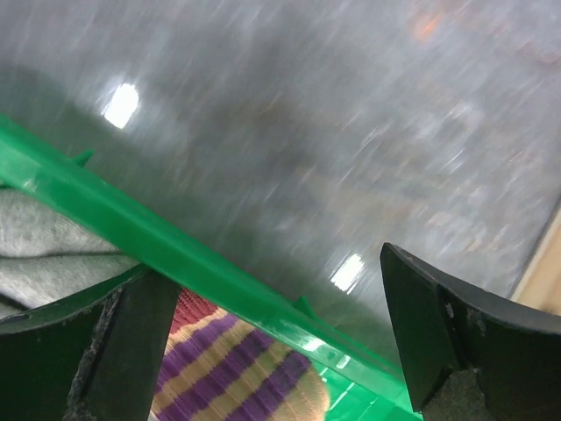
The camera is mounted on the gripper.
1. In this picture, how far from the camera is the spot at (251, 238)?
About 18.2 cm.
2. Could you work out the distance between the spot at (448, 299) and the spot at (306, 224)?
The distance is about 10.5 cm.
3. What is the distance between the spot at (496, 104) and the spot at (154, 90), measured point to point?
Straight line: 19.2 cm.
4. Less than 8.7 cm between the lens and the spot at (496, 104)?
no
